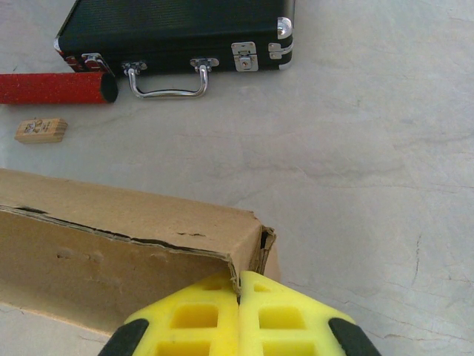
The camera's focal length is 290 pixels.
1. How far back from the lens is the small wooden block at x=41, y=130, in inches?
Roughly 14.5 in.
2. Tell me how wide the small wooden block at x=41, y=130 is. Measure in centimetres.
Roughly 3.2 cm.
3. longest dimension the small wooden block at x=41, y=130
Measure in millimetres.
Approximately 63 mm.
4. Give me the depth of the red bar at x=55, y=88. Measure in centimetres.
About 36.8 cm from the camera.
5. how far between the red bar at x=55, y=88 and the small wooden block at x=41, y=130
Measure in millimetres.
I'd say 56 mm.
